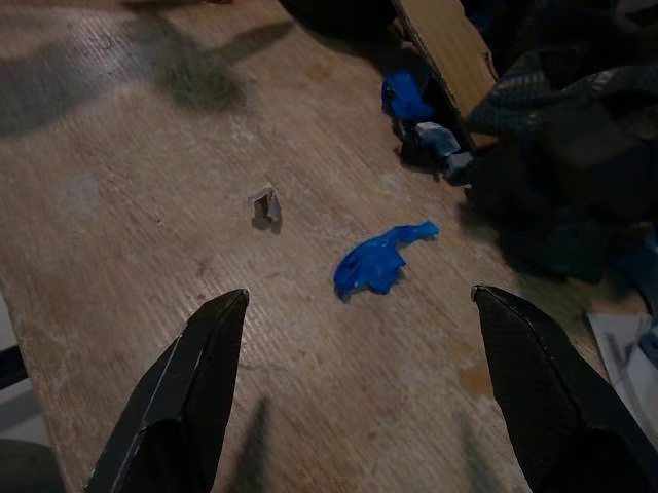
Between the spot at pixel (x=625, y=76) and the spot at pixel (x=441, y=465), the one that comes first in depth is the spot at pixel (x=441, y=465).
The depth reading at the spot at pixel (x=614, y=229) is 17.0 centimeters.
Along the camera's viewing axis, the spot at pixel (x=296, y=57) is 26.6 centimeters out.
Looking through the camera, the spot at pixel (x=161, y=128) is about 21.7 centimeters away.
